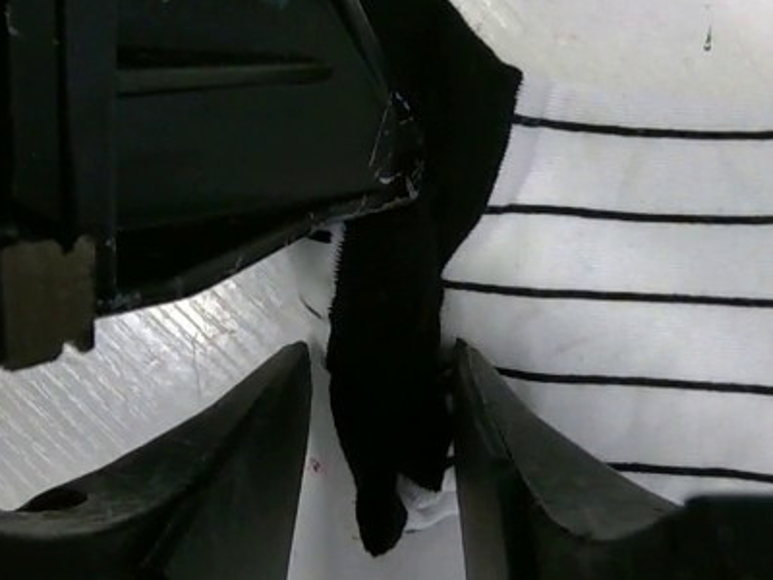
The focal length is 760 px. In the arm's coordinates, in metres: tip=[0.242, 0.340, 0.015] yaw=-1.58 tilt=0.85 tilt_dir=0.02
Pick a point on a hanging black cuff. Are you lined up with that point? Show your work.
Hanging black cuff: pixel (400, 316)
Going straight down, the gripper lands at: (379, 365)
Offset right in the picture ≈ 0.004 m
Offset up in the picture ≈ 0.010 m
Picture right, in the arm's axes = (cos(yaw), sin(yaw)) = (cos(-1.58), sin(-1.58)) = (-0.009, -1.000)
Picture up, in the arm's axes = (-sin(yaw), cos(yaw)) = (1.000, -0.009)
Move = offset right · picture right + offset up · picture up = 0.004 · (-0.009, -1.000) + 0.010 · (1.000, -0.009) = (0.010, -0.004) m
Target = tip + move = (0.242, 0.340) + (0.010, -0.004) = (0.252, 0.336) m
Length of the move = √(0.010² + (-0.004)²) = 0.011 m
Lined up (within 0.02 m)? 0.011 < 0.02, so yes
